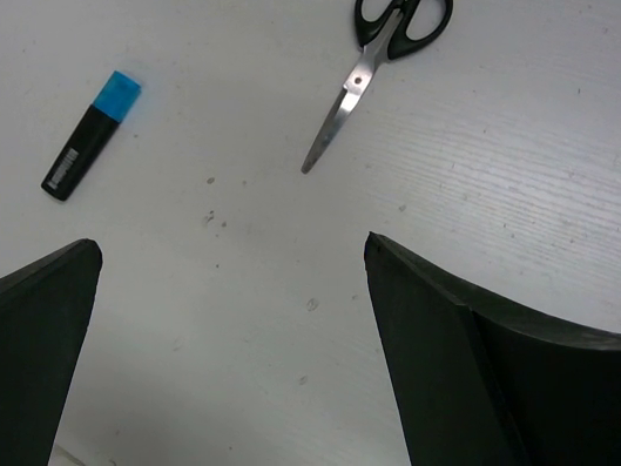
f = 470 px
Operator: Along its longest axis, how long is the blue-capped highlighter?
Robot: approx. 10 centimeters
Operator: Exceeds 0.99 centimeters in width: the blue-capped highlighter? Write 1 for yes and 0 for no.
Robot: 1
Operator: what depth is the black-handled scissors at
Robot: approx. 31 centimeters
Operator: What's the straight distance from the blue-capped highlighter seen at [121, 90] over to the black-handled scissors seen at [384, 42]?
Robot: approx. 19 centimeters
